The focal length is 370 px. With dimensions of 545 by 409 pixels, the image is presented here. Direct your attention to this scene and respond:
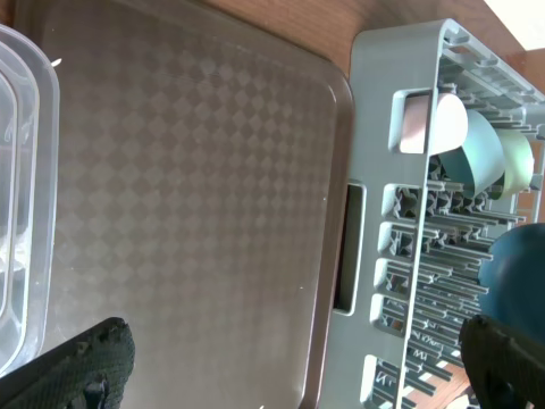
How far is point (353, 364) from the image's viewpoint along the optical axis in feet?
1.35

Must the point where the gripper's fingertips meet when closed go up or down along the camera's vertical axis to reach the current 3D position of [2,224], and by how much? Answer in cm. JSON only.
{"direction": "up", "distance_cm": 2.3}

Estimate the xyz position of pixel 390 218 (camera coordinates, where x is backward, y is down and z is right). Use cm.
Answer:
(-38.2, 1.5, 12.4)

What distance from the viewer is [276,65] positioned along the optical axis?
0.34 metres

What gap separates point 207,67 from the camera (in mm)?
295

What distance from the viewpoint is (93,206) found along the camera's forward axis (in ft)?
0.83

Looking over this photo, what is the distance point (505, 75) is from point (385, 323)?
1.227 ft

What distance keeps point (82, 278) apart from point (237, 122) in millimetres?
169

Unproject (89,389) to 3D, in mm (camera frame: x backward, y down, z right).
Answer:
(-82, 40, -40)

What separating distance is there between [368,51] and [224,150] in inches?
8.06

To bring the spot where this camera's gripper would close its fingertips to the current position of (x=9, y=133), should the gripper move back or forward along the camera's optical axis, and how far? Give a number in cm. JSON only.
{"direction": "forward", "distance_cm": 11.8}

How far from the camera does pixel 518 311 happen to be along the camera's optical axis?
0.42 metres

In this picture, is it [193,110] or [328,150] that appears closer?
[193,110]

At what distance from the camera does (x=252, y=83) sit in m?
0.33

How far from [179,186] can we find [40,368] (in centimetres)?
23.0

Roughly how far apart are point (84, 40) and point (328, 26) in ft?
0.79

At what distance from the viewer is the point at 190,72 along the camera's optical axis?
0.29 m

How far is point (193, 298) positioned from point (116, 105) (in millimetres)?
162

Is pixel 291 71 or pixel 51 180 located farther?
pixel 291 71

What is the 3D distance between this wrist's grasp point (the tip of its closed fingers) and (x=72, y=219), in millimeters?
204

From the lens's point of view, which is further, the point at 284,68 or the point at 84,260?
the point at 284,68

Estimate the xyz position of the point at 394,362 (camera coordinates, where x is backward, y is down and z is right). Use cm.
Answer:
(-37.8, 16.6, 12.8)

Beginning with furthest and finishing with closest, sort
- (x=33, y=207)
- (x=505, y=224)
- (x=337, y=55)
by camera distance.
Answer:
(x=505, y=224) → (x=337, y=55) → (x=33, y=207)

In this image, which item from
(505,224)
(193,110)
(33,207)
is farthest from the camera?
(505,224)

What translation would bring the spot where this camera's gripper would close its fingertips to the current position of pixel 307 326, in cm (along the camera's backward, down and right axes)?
(-31.9, 10.4, 3.5)

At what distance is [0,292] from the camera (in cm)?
21.3

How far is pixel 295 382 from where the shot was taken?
0.41 m
